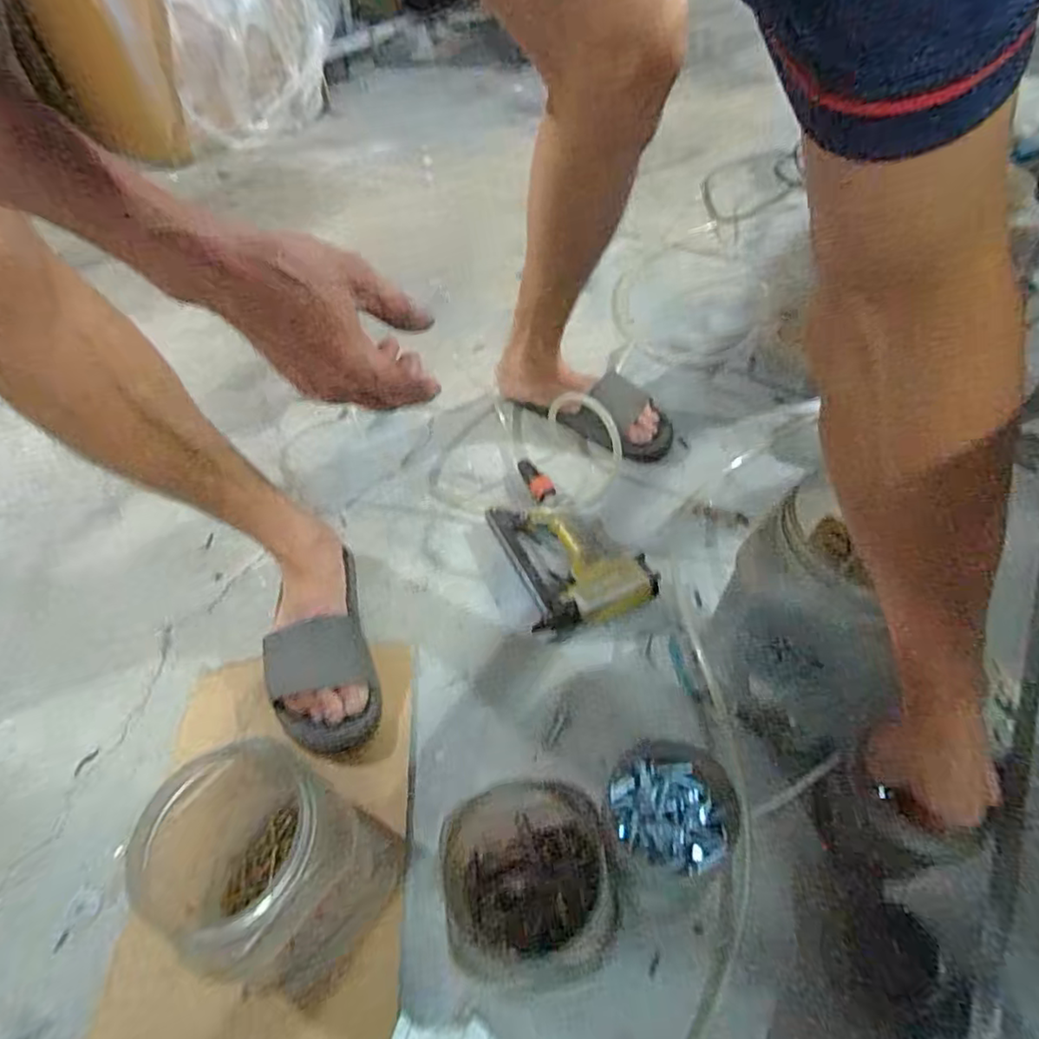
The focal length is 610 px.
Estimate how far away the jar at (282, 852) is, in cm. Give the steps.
Edges: (158, 789), (356, 948)
True size ≈ 19.4 cm
Size in the image = √((356 - 158)² + (948 - 789)²) = 254 px
Distance = focal length × true size / size in the image = 610 × 19.4 / 254 = 46.6 cm
